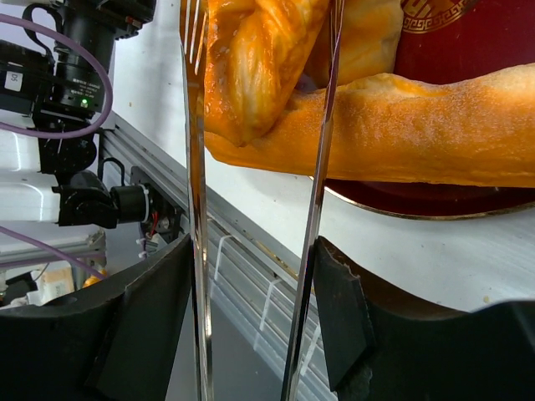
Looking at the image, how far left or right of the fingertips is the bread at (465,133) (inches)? right 3.4 inches
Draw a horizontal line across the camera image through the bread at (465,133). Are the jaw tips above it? no
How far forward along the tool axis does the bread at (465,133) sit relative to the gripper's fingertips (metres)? roughly 0.024 metres
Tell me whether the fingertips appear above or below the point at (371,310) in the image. above
